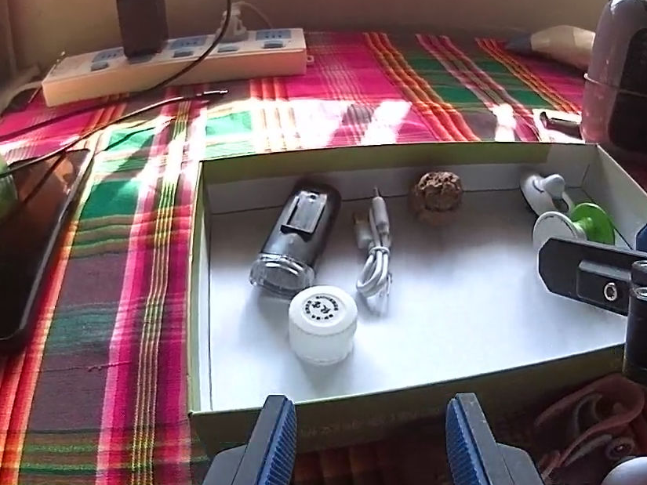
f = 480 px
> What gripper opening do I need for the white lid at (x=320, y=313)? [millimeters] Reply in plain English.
Width-wise, the white lid at (x=320, y=313) comes in at 25 millimetres.
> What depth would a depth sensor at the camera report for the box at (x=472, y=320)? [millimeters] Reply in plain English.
The box at (x=472, y=320) lies at roughly 213 millimetres from the camera.
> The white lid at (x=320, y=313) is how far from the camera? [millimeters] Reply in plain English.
Along the camera's viewing axis, the white lid at (x=320, y=313) is 184 millimetres out.
